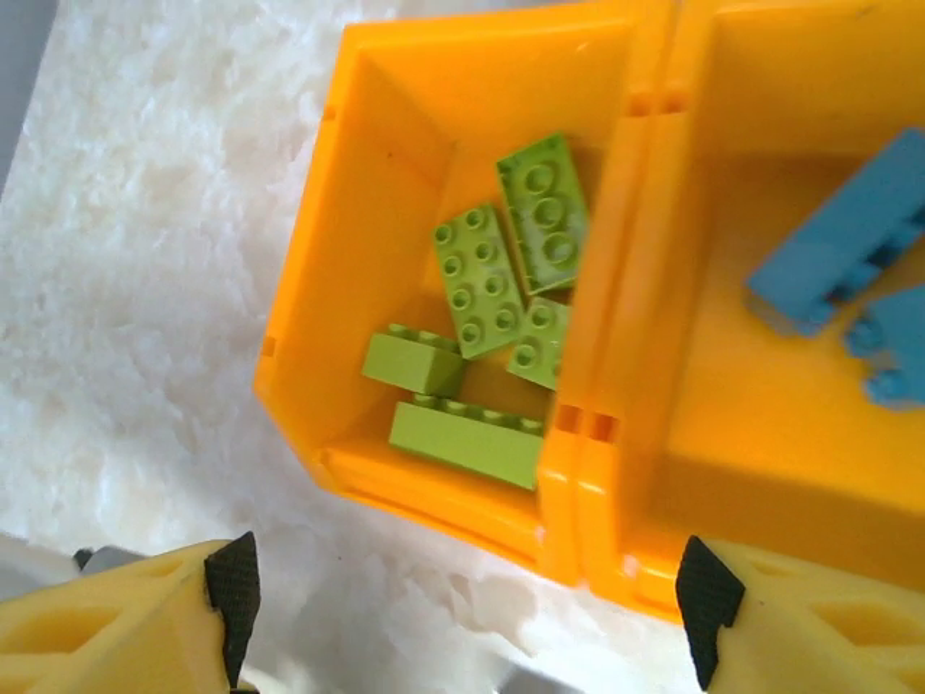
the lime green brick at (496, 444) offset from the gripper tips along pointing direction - 10 cm
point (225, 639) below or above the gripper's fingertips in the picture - below
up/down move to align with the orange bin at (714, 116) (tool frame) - up by 6 cm
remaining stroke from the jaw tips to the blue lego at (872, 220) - 9 cm
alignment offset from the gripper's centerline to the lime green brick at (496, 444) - right by 1 cm, down by 5 cm
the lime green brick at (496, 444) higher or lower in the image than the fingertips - higher
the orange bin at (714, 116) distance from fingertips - 15 cm
